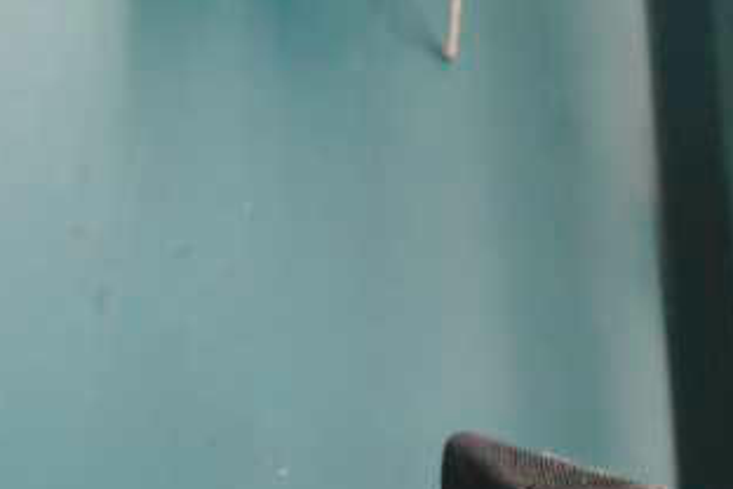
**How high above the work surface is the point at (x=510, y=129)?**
It's 0.0 centimeters up.

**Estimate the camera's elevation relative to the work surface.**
The camera is at 23.9 centimeters.

